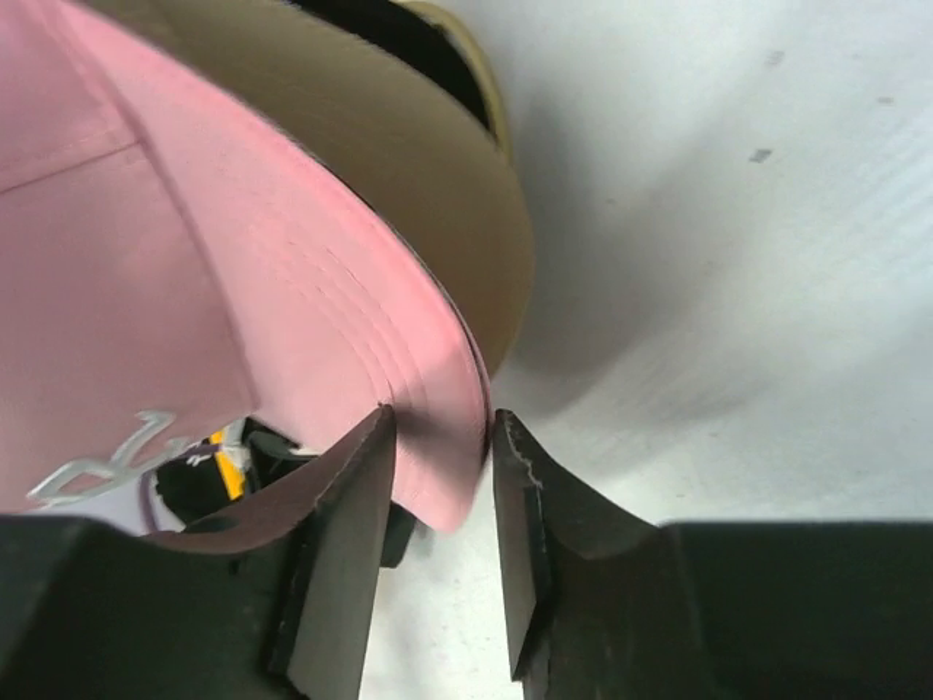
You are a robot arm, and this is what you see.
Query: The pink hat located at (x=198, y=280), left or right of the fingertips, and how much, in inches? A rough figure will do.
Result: left: 3 in
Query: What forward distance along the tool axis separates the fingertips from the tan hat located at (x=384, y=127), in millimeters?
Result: 61 mm
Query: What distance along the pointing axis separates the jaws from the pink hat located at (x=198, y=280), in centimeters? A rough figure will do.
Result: 3 cm
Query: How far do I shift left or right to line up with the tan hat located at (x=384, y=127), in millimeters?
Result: left: 16 mm
